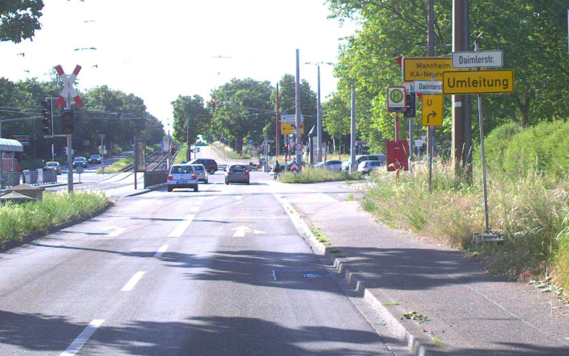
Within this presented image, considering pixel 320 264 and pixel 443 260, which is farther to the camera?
pixel 320 264

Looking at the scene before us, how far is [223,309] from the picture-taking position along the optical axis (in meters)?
14.7

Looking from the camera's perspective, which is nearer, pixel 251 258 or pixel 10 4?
pixel 251 258

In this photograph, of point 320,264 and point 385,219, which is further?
point 385,219

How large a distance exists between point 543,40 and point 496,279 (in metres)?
62.3

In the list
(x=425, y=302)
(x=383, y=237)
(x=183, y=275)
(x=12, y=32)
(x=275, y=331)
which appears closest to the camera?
(x=275, y=331)

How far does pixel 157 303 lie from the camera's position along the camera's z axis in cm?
1534

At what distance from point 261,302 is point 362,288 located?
7.39 ft

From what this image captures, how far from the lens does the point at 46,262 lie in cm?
2138

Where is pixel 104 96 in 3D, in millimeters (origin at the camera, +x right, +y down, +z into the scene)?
(-5357, -2412, 41587)

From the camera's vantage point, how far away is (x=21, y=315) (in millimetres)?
14114

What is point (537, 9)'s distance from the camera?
77611 mm

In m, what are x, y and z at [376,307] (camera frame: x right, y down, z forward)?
(0.99, 1.39, 15.13)

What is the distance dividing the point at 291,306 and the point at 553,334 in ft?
13.0

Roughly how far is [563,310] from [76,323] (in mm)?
4630

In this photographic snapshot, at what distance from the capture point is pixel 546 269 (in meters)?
16.0

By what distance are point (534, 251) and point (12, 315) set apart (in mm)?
6409

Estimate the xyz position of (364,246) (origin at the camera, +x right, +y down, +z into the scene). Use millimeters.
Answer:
(1324, 1135, 23165)

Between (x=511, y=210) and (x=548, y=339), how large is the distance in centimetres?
985

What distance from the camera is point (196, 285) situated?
57.0ft

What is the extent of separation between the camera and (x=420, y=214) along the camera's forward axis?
2465 cm

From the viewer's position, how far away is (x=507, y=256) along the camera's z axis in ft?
57.8

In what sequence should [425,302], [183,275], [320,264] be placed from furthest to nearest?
[320,264], [183,275], [425,302]
